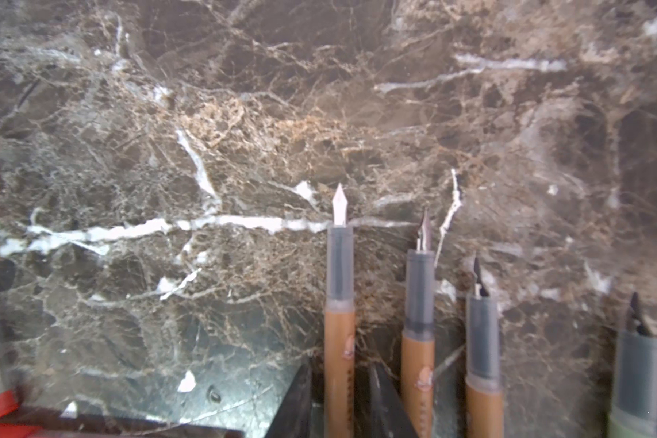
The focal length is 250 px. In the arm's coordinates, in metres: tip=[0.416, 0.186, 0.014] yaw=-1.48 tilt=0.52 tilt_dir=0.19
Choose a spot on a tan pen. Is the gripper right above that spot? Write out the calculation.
Tan pen: pixel (339, 334)
Where the gripper would land: (350, 361)
Error right in the picture ≈ -0.005 m
Error up in the picture ≈ 0.011 m
Picture right, in the arm's axes = (cos(yaw), sin(yaw)) = (cos(-1.48), sin(-1.48)) = (0.091, -0.996)
Picture up, in the arm's axes = (-sin(yaw), cos(yaw)) = (0.996, 0.091)
Move = error right · picture right + error up · picture up = -0.005 · (0.091, -0.996) + 0.011 · (0.996, 0.091) = (0.011, 0.006) m
New position = tip + move = (0.416, 0.186) + (0.011, 0.006) = (0.427, 0.192) m
Distance to move = √(0.011² + 0.006²) = 0.013 m
Lined up (within 0.02 m)? 0.013 < 0.02, so yes
